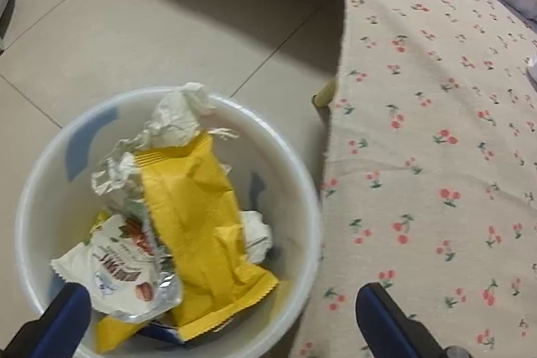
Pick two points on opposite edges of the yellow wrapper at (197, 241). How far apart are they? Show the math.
Physical span ≈ 12.1 cm
Edge pixels: (155, 149), (232, 315)
Span in the image = sqrt((232 - 155)^2 + (315 - 149)^2) = 183 px
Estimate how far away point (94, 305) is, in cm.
19.3
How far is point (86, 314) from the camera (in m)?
0.100
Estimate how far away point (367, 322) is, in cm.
9.6
